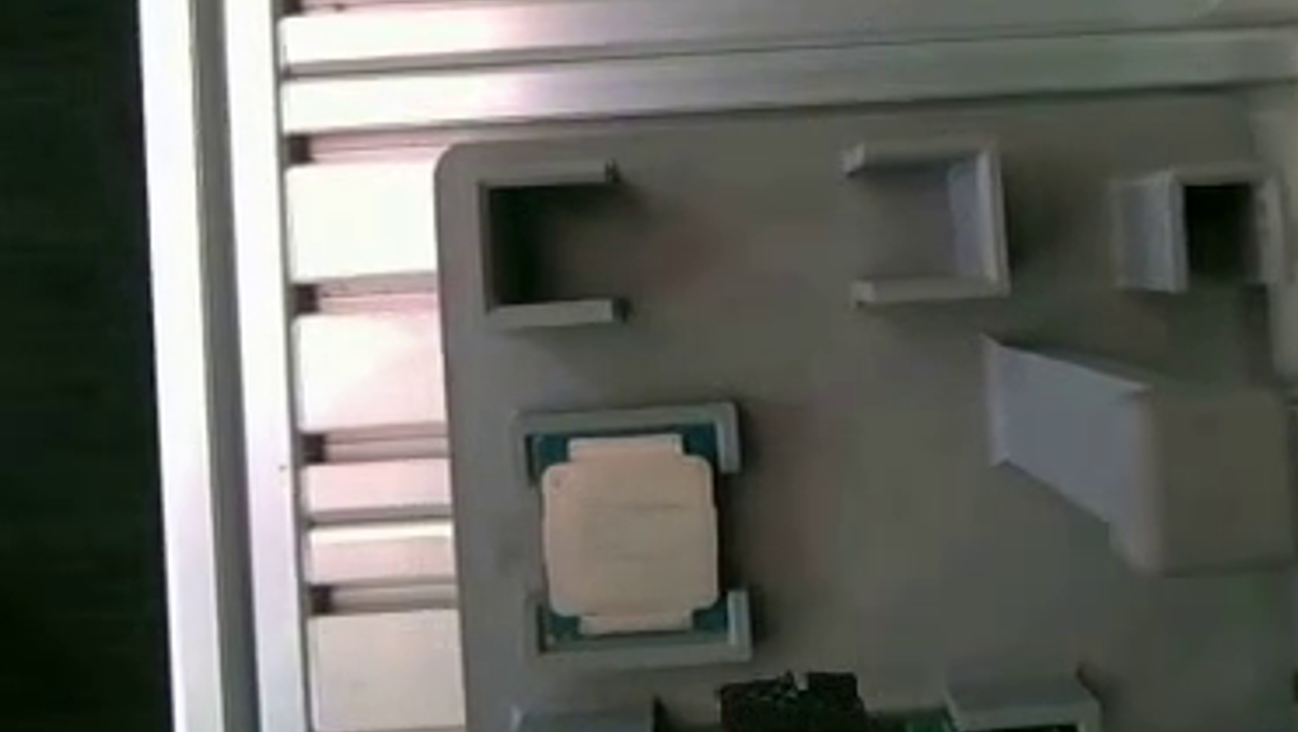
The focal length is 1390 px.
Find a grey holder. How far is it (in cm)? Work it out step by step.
Pixel: (1180, 464)
Edges: (1122, 554), (1153, 375)
Size in pixels = √((1153 − 1122)² + (554 − 375)²) = 182 px
Real size ≈ 3.1 cm
Depth = focal length × real size / size in pixels = 1390 × 3.1 / 182 = 23.7 cm
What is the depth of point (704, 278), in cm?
36.6
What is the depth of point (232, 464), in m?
0.372
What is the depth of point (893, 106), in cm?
37.4
